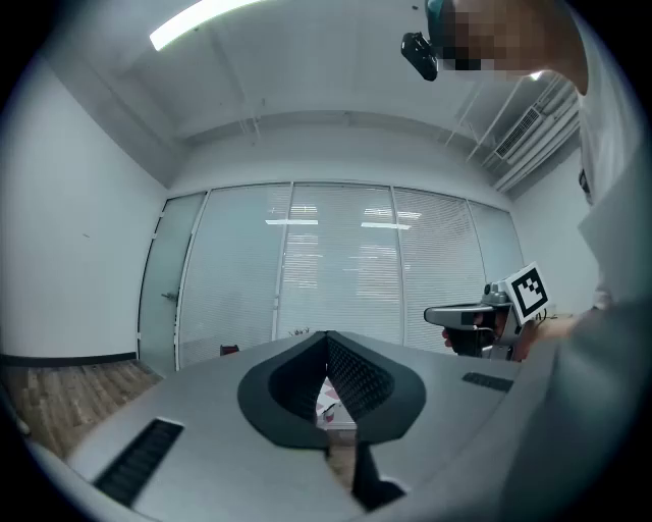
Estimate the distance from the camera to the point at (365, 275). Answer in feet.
About 4.3 ft.
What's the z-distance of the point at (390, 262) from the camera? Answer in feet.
About 4.4 ft.
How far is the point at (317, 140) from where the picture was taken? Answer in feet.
About 5.8 ft.
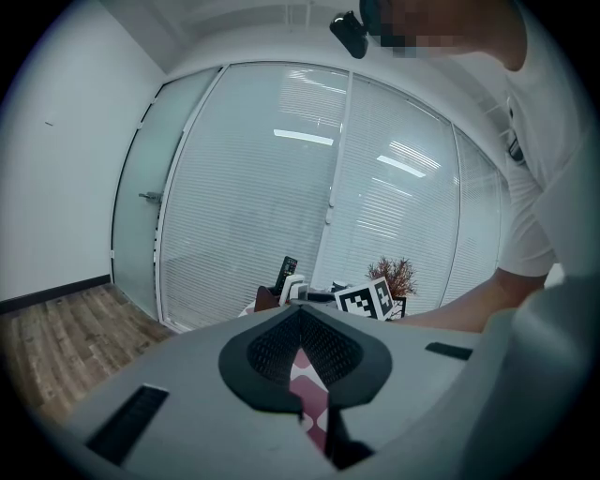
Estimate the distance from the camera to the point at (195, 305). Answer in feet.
About 2.6 ft.
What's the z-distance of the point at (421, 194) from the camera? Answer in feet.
About 2.5 ft.
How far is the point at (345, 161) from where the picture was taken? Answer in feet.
About 2.5 ft.
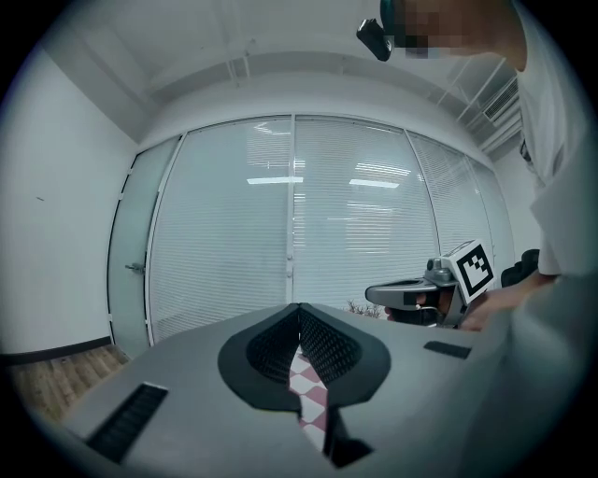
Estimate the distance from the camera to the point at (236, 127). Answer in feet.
About 3.3 ft.
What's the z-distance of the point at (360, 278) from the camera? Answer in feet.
About 2.5 ft.
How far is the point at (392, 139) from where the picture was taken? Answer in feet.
About 3.2 ft.
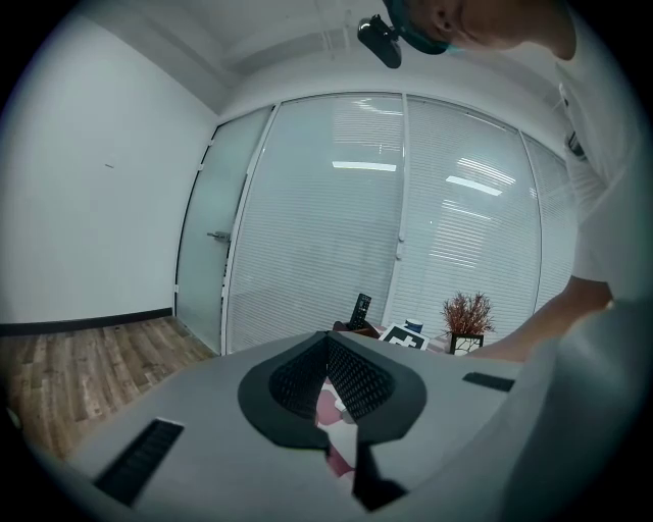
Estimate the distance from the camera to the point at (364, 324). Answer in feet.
About 1.5 ft.
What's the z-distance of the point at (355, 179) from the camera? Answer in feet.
About 2.8 ft.
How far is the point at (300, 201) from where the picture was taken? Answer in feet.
About 3.1 ft.
